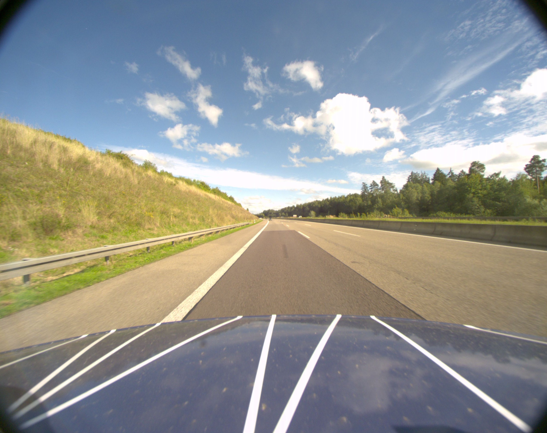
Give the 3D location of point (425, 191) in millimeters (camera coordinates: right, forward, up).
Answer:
(60078, 76528, 10733)

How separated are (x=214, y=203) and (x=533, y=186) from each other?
82496 mm

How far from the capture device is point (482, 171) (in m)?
62.9

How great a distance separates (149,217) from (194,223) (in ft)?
18.4

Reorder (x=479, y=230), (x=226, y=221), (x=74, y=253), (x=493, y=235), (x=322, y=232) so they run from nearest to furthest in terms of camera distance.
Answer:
(x=74, y=253), (x=493, y=235), (x=479, y=230), (x=322, y=232), (x=226, y=221)

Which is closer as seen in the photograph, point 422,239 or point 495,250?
point 495,250

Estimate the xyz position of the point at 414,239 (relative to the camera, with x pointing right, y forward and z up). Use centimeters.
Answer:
(858, 1179, -124)

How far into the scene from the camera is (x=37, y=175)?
10766 millimetres

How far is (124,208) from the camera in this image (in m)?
13.7

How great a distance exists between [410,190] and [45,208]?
94.0 metres

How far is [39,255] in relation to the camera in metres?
6.51

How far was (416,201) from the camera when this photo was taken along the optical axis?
75.5 m

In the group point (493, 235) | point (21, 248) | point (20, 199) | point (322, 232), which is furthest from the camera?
point (322, 232)

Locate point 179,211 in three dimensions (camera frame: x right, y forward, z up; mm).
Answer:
(-9676, 19442, 711)

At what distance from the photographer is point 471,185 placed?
191ft

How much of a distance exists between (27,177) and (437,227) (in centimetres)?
2395

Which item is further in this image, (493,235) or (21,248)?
(493,235)

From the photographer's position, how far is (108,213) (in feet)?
35.9

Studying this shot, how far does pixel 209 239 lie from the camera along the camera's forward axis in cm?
1429

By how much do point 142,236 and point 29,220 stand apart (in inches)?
185

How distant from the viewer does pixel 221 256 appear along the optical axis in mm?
8477

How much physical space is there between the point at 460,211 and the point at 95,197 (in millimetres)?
82817

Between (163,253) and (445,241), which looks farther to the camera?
(445,241)
